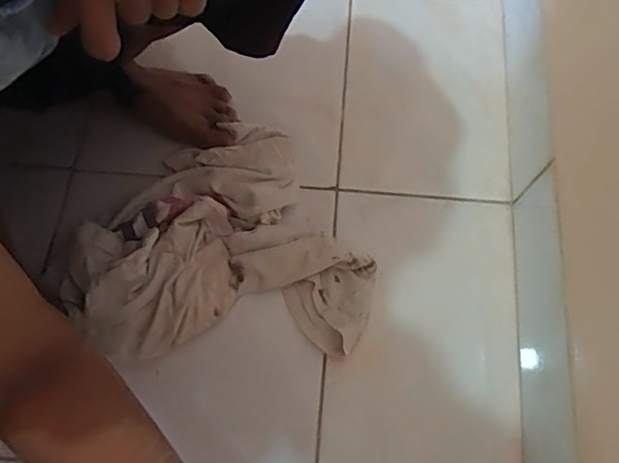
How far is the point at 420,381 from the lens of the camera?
1.707ft

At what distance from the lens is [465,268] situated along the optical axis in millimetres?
564

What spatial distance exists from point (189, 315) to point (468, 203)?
1.056ft

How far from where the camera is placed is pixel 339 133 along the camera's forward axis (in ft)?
2.009

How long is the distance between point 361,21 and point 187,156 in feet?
0.954

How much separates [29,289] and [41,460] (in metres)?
0.104

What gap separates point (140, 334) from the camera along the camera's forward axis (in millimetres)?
495

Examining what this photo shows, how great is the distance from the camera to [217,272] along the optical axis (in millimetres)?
526

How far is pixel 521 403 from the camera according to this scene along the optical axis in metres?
0.500

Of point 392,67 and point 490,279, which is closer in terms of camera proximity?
point 490,279

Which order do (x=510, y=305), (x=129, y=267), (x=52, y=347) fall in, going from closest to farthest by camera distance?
(x=52, y=347) < (x=129, y=267) < (x=510, y=305)

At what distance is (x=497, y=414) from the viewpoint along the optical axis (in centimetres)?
50.3

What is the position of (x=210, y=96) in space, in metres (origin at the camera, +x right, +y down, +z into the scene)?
(-0.115, -0.158, 0.614)

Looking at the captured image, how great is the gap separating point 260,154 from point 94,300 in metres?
0.225

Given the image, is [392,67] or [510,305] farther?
[392,67]

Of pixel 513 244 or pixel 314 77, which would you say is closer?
pixel 513 244

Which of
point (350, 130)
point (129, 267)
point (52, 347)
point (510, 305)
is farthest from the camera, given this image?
point (350, 130)

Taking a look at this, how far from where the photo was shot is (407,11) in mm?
685

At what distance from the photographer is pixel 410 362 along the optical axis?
1.733 feet

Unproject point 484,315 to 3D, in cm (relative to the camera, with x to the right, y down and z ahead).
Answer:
(18.2, 8.7, 54.5)

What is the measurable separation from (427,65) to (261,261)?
0.332 m

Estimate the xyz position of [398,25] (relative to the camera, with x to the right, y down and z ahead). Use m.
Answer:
(0.115, -0.267, 0.679)

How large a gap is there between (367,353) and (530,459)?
0.567 ft
